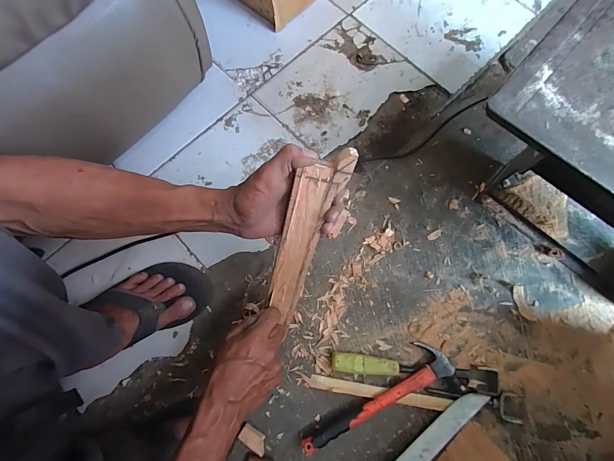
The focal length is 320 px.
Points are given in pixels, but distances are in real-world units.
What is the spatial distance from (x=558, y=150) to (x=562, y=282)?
310mm

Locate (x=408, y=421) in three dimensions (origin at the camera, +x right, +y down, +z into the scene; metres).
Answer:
(0.163, 0.305, 0.507)

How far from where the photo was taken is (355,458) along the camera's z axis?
494mm

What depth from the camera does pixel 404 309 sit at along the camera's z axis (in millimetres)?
555

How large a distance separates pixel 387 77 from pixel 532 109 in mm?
350

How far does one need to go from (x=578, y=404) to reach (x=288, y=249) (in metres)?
0.537

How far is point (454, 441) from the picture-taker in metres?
0.484

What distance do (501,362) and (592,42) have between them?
479mm

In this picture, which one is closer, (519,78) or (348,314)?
(519,78)

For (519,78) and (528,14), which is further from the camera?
(528,14)

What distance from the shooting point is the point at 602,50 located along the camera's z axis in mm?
405

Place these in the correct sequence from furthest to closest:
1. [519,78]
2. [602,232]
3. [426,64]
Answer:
1. [426,64]
2. [602,232]
3. [519,78]

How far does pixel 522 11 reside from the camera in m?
0.703

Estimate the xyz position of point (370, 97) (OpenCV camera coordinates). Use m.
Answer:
(0.131, -0.275, 0.655)

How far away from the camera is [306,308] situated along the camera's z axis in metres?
0.559

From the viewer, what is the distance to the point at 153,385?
53.1 cm

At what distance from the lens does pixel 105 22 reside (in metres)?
0.382

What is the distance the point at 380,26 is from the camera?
0.692m

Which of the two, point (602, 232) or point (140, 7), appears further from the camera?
point (602, 232)

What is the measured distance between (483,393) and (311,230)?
1.300ft

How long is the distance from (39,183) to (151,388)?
0.384m

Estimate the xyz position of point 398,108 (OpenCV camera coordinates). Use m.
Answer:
(0.192, -0.254, 0.662)

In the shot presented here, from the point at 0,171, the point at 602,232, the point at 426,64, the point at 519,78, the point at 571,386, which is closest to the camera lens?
the point at 0,171
